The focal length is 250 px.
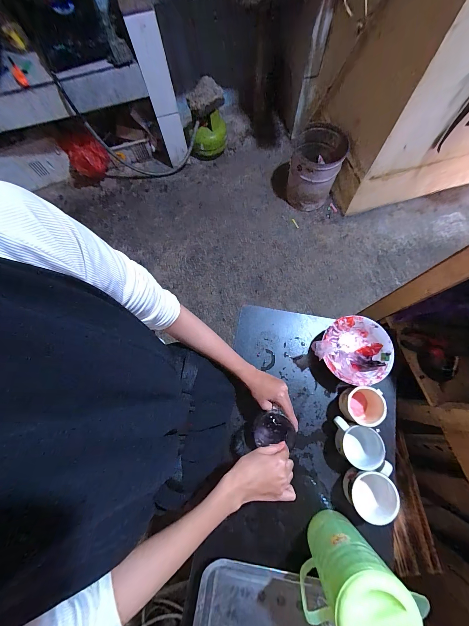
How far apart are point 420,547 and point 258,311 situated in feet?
2.198

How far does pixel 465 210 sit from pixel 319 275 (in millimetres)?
1131

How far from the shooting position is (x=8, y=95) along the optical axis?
53.63 inches

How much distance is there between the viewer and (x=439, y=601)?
2.113 feet

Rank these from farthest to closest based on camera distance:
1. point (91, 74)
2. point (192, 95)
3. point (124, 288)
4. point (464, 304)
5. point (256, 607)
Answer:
point (192, 95), point (91, 74), point (464, 304), point (256, 607), point (124, 288)

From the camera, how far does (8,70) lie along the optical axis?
134.5 centimetres

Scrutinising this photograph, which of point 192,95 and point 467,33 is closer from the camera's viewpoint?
point 467,33

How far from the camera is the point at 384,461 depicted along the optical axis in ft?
1.660

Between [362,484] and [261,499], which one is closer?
[261,499]

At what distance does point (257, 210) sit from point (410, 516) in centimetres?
155.1

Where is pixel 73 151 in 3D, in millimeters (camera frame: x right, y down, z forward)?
(-1029, -1035, 1598)

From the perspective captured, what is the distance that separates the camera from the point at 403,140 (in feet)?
3.977

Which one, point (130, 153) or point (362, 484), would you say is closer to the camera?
point (362, 484)

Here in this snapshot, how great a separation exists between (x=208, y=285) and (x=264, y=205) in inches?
26.09

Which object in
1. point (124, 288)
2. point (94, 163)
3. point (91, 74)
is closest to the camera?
point (124, 288)

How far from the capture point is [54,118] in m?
1.467

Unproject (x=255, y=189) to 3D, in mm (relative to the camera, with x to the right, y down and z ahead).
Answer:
(143, -844, 1703)

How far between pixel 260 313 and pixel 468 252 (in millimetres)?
417

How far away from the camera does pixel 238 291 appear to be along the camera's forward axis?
1443mm

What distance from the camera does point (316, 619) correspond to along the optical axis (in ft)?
1.180

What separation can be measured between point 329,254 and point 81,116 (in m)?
1.677

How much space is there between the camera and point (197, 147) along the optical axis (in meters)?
1.704

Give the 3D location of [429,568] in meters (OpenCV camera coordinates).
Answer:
(0.442, 0.579, 0.567)
